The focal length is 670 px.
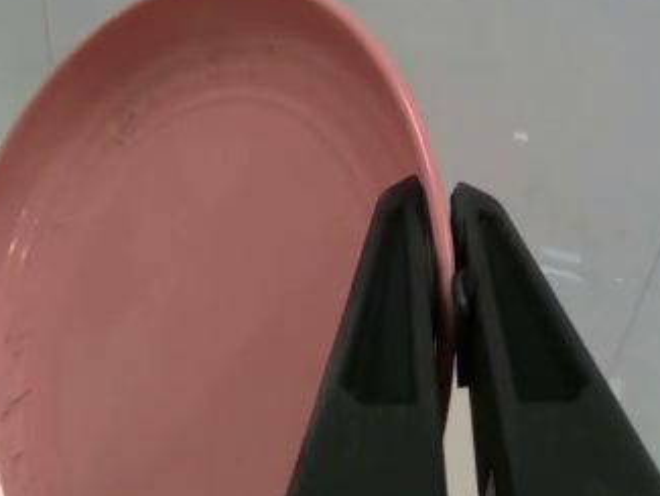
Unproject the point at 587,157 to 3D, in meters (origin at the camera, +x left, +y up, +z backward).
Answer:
(-0.295, 0.104, -0.724)

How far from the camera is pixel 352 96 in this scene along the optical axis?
0.144 meters

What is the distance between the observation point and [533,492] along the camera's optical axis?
0.065 metres

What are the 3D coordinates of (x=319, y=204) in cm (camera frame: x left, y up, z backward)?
(0.2, 1.0, -14.9)

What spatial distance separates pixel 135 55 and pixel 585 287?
2.462 feet

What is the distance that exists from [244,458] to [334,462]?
8.5cm

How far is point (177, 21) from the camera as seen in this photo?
0.169 metres

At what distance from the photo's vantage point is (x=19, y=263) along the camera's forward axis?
19.1cm

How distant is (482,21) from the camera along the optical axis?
2.229ft

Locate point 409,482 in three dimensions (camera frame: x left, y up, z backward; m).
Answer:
(-0.008, -0.024, -0.067)

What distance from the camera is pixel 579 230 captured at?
2.554 feet

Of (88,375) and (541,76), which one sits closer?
(88,375)

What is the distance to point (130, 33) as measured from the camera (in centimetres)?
17.4

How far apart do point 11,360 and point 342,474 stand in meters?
0.147

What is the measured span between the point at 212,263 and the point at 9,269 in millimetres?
65

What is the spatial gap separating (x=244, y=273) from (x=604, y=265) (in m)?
0.730

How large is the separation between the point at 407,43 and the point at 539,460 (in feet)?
2.286

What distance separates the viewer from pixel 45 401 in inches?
7.13

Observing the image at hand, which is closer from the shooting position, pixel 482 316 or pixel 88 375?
pixel 482 316

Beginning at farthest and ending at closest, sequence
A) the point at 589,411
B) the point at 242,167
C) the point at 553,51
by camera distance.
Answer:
the point at 553,51
the point at 242,167
the point at 589,411

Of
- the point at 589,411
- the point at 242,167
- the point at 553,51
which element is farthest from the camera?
the point at 553,51

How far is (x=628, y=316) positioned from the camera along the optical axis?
823 mm

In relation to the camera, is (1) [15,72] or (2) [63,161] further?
(1) [15,72]
